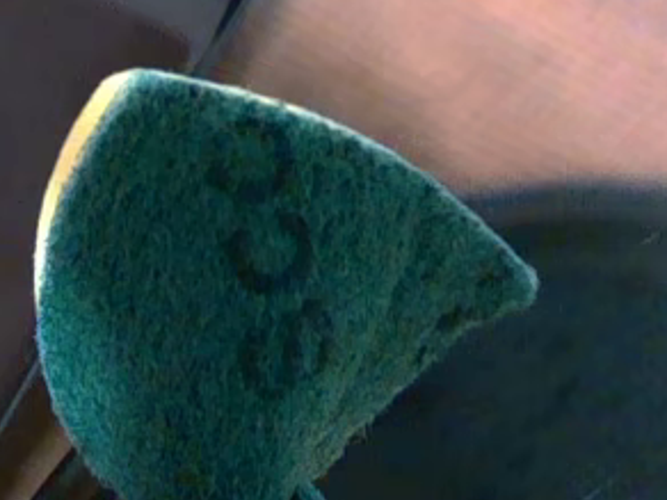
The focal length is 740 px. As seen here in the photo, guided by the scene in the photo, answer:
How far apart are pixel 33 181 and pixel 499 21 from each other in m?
0.153

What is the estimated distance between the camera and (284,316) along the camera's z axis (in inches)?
2.91

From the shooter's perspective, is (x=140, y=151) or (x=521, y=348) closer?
(x=140, y=151)

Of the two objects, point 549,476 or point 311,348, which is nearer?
point 311,348

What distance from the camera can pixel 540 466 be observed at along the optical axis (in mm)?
191

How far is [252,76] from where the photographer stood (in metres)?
0.206

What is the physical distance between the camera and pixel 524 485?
0.188m

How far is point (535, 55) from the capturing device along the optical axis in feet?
0.799

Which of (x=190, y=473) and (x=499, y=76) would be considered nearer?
(x=190, y=473)

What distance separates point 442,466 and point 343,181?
4.83 inches

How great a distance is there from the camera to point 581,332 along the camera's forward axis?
0.679 ft

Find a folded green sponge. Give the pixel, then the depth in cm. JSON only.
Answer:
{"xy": [247, 320], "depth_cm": 7.3}

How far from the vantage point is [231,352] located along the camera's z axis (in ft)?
0.240

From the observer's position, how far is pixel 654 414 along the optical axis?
0.680ft

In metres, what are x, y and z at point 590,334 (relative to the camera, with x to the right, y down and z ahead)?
(0.066, 0.022, 0.208)

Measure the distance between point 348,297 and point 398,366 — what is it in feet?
0.038

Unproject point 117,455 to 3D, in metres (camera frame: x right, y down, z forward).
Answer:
(-0.022, 0.021, 0.072)

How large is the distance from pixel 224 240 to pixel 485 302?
0.104 ft
